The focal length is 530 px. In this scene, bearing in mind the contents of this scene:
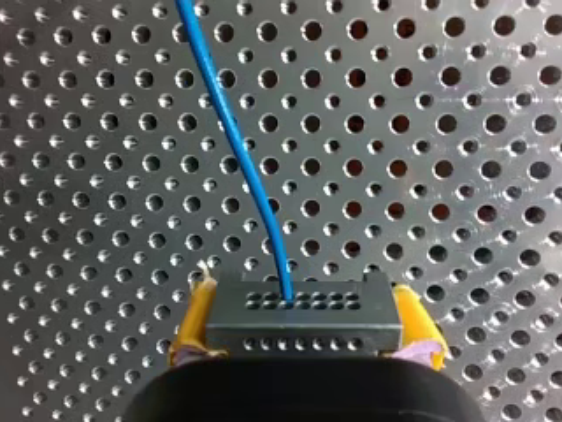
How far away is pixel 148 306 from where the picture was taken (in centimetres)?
28.5

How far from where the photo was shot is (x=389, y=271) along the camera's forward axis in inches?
10.02

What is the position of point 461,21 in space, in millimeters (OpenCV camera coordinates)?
(76, -80, 225)

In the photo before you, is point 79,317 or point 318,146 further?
point 79,317

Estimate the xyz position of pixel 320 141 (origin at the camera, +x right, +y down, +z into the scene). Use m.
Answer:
(0.018, -0.032, 0.246)

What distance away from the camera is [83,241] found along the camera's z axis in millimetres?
286

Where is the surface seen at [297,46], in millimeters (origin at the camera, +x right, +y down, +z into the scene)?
(8, -73, 239)

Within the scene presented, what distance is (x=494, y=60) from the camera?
0.22 m

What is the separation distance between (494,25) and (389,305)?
0.16m

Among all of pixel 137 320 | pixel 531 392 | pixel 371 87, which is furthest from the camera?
pixel 137 320

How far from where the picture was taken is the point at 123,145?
10.49 inches

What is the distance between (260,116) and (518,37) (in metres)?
0.12

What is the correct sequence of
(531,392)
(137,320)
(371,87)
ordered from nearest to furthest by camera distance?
(371,87)
(531,392)
(137,320)

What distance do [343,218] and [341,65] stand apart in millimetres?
70

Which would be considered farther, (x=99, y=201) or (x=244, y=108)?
(x=99, y=201)

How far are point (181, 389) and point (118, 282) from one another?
0.22m

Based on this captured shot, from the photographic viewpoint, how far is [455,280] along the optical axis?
9.85 inches

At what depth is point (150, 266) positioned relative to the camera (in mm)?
279

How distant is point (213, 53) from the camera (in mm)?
247

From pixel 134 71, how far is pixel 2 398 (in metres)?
0.21

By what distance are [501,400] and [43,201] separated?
256mm

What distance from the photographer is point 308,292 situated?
0.386ft
